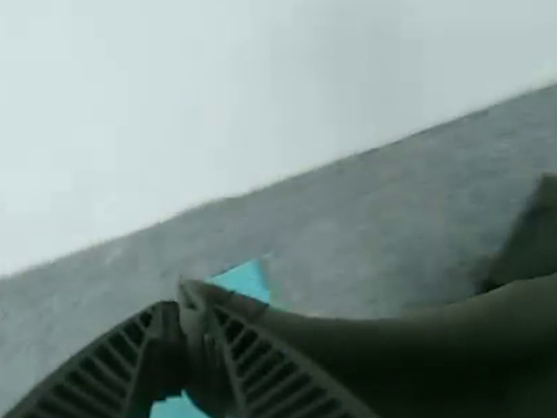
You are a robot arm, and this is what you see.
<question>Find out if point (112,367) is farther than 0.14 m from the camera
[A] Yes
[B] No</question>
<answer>B</answer>
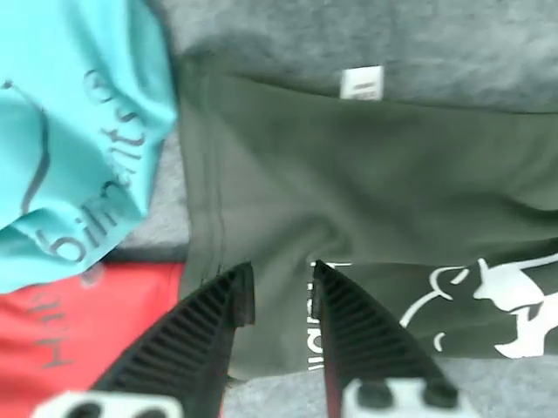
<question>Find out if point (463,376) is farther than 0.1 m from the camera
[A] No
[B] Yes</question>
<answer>B</answer>
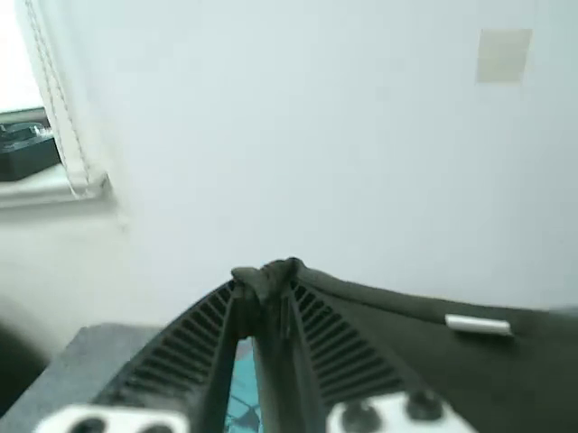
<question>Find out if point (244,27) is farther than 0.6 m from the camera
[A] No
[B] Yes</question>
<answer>A</answer>
